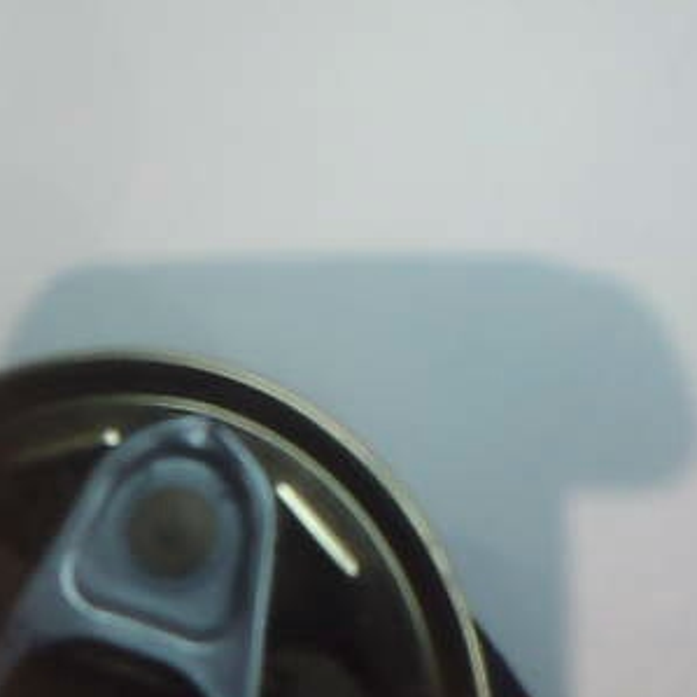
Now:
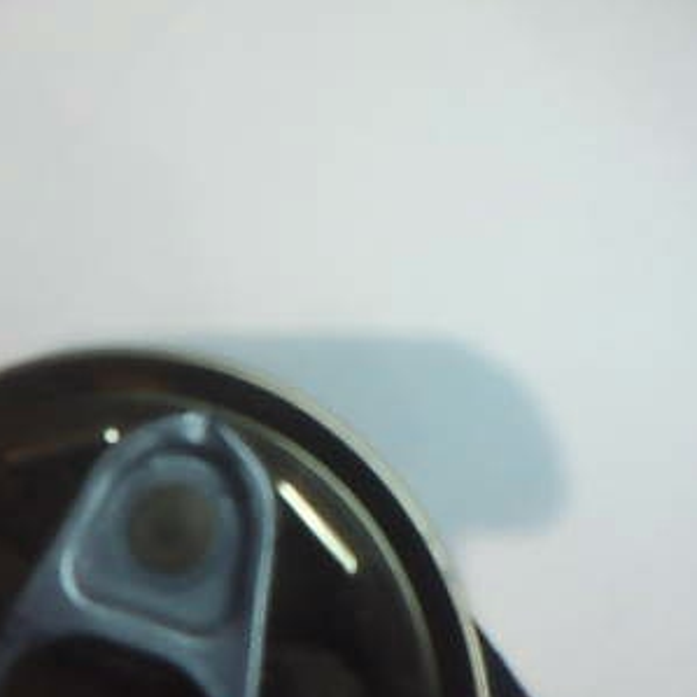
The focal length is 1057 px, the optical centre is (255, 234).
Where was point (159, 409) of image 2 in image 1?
on the gripper
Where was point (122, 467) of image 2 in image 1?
moved
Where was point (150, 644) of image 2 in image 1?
moved
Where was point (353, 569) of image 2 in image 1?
moved
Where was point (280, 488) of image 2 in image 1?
moved
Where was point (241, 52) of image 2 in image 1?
out of view
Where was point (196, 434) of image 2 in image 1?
moved
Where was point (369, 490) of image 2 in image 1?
on the gripper
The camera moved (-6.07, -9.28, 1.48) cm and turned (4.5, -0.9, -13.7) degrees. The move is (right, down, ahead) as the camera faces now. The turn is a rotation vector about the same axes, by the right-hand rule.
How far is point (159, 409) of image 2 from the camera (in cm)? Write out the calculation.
In image 1: it moves with the camera, so can't triangulate
Depth ≈ 8.5 cm
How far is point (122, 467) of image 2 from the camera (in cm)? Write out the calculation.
In image 1: it moved, so can't triangulate
Depth ≈ 8.2 cm
